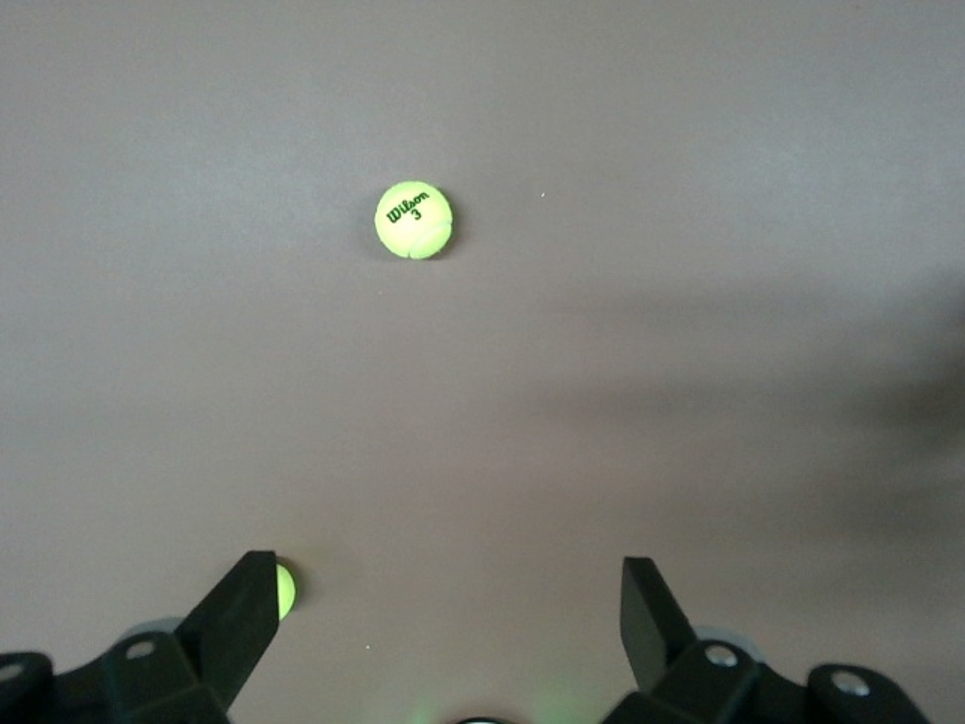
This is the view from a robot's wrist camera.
### Tell me the width of the ball at (413, 214) in the real world.
The ball at (413, 214): about 67 millimeters.

### How far from the camera would you say the ball at (413, 214) is?
The ball at (413, 214) sits about 500 millimeters away.

